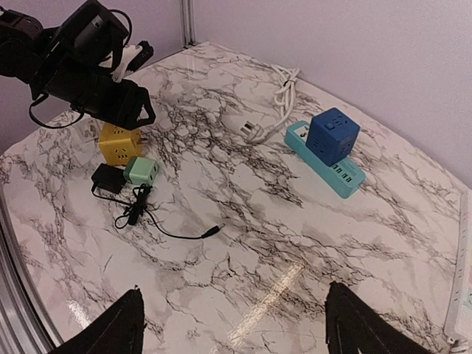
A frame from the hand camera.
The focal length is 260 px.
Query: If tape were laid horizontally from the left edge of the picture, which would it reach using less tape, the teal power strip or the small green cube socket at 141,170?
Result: the small green cube socket
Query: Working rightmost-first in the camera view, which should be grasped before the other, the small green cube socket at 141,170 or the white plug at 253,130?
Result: the white plug
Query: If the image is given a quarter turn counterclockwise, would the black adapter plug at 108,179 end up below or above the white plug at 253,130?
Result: below
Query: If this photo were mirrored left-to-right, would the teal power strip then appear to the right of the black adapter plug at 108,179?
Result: no
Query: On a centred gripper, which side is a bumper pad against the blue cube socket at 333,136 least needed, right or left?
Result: left
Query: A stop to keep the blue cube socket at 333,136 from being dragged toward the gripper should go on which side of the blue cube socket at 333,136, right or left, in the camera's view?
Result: left
